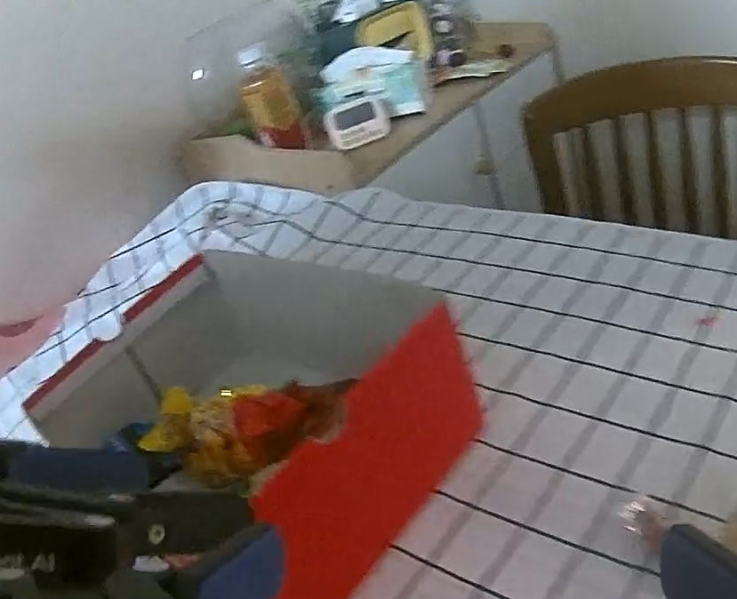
Let me know the depth of the spot at (355, 466). (in m) Number only.

0.348

How far does the camera sit from the spot at (456, 285) in m? Number only.

0.588

depth from camera for the spot at (561, 6)
(in m) Number only.

1.100

So is the spot at (18, 216) further from the camera than 0.6m, would you say? Answer yes or no.

Yes.

